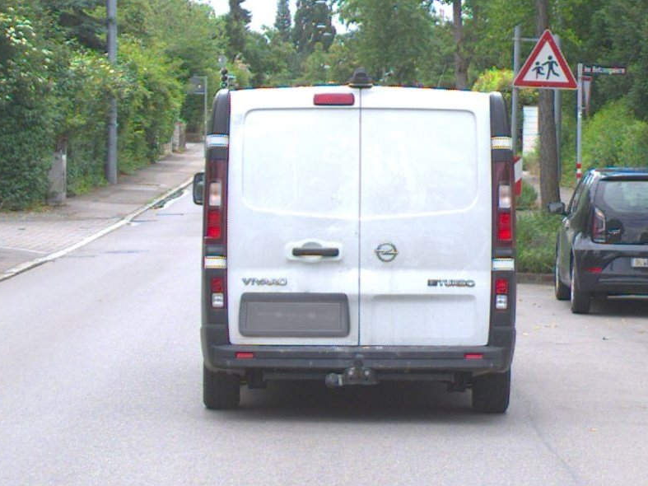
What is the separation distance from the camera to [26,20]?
5420 centimetres

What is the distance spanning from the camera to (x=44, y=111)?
55.8 metres

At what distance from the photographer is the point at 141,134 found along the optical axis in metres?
73.7

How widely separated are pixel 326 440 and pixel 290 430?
43 cm

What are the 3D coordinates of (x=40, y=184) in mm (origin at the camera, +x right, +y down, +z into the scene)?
(-5645, -1157, 56308)

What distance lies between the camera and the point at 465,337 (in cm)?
1569

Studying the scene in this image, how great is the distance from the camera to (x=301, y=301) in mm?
15676

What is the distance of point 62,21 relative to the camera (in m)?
60.0

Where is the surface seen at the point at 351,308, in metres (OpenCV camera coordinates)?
(0.15, 0.36, 15.65)

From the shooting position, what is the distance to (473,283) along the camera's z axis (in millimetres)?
15664

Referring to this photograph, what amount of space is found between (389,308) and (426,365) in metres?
0.37

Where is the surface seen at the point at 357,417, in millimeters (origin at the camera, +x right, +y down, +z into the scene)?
(194, 998, 16276)

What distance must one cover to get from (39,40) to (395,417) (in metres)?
38.7

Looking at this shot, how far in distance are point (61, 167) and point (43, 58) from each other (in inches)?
107

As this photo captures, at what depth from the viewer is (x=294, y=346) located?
15.7 meters

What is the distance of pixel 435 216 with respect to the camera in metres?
15.7
